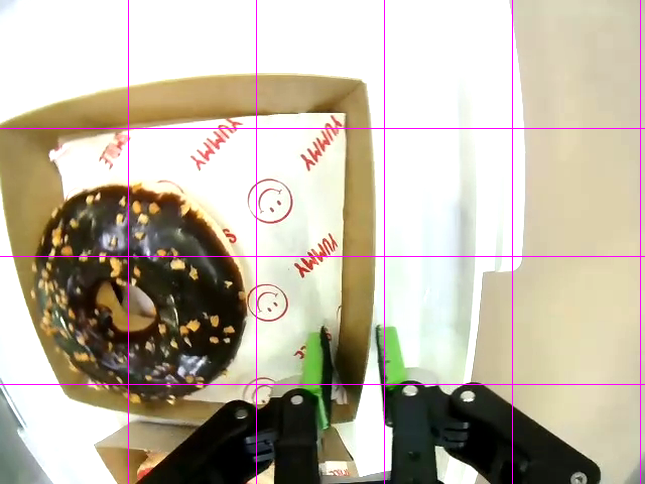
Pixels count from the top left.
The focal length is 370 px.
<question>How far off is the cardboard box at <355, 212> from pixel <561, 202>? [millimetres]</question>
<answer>102</answer>
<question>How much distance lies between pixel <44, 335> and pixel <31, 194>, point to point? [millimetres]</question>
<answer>60</answer>
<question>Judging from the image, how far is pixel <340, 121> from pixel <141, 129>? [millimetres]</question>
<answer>79</answer>
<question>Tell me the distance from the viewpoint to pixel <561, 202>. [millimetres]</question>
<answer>146</answer>
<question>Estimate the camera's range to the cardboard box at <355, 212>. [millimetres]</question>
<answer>132</answer>
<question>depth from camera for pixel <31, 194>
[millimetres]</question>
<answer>117</answer>
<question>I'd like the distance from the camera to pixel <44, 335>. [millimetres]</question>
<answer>123</answer>
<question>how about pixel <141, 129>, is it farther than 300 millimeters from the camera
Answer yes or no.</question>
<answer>No</answer>
